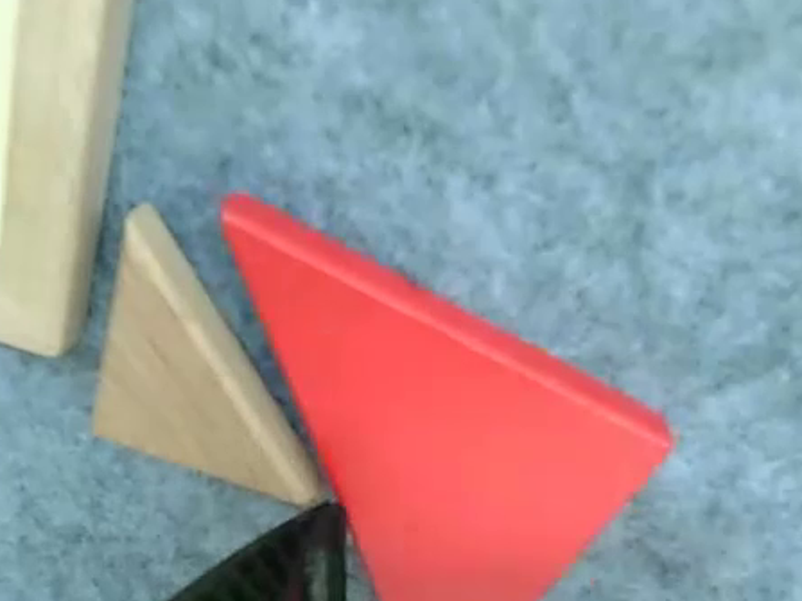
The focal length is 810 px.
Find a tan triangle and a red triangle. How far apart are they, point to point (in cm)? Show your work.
Tan triangle: pixel (187, 388), depth ≈ 11.0 cm
Red triangle: pixel (458, 467), depth ≈ 11.2 cm
Difference across the image ≈ 3.9 cm
Depth difference = 11.2 - 11.0 = 0.2 cm
Distance = √(difference across the image² + depth difference²) = √(3.9² + 0.2²) = 3.9 cm
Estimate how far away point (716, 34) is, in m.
0.094
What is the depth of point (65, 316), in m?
0.109
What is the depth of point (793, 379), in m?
0.114
